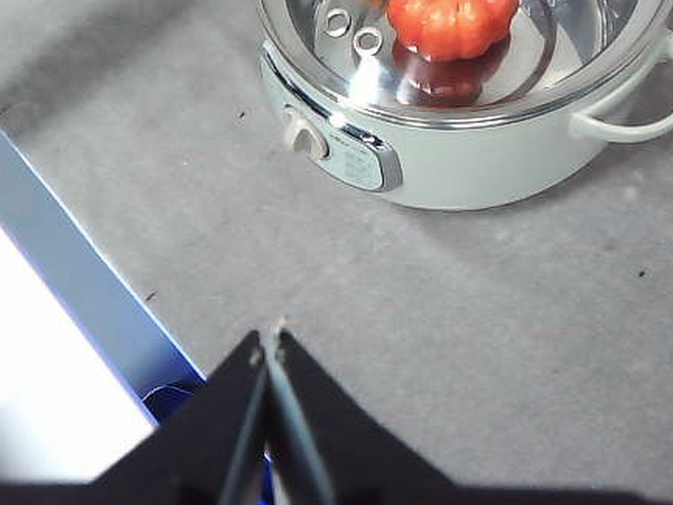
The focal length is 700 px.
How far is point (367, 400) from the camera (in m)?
0.45
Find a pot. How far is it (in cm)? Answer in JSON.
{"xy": [491, 153], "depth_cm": 38.7}
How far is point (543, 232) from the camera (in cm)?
46.9
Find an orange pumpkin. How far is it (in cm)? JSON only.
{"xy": [454, 2], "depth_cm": 42.6}
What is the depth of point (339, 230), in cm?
50.0
